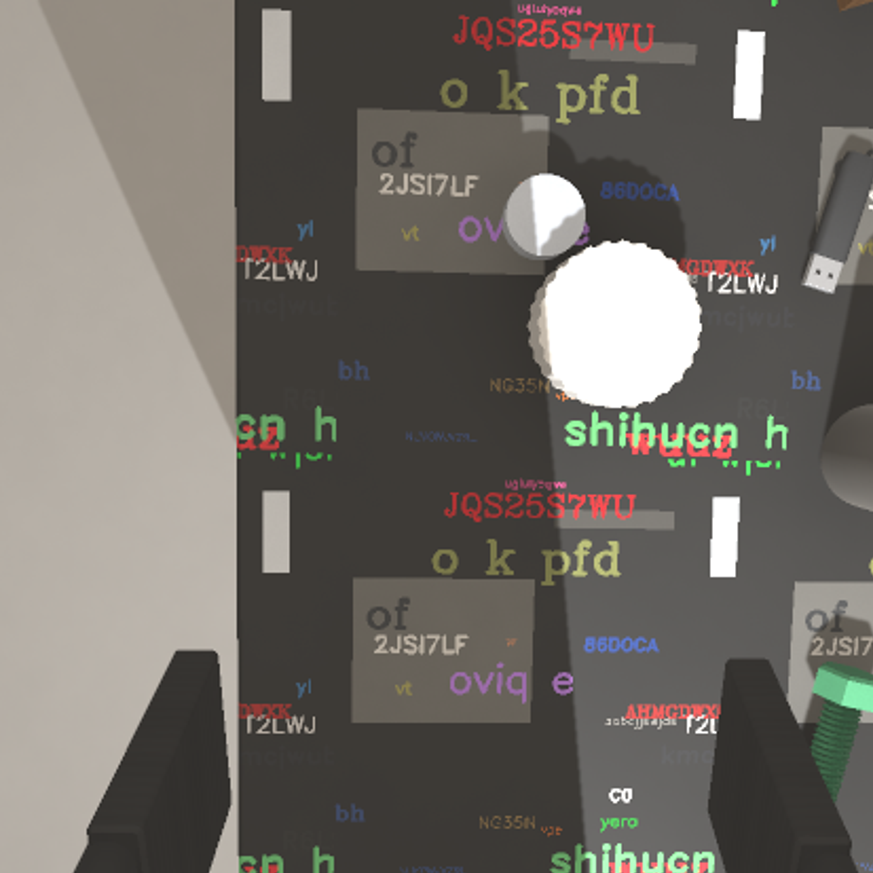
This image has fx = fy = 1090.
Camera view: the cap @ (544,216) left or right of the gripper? Confirmed: right.
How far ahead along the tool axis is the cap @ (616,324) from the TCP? 27.2 centimeters more.
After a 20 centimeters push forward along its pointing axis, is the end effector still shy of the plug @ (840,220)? yes
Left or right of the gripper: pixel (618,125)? My answer: right.
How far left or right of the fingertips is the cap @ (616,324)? 5.0 centimeters to the right.
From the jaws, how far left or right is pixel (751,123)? 10.5 centimeters to the right.
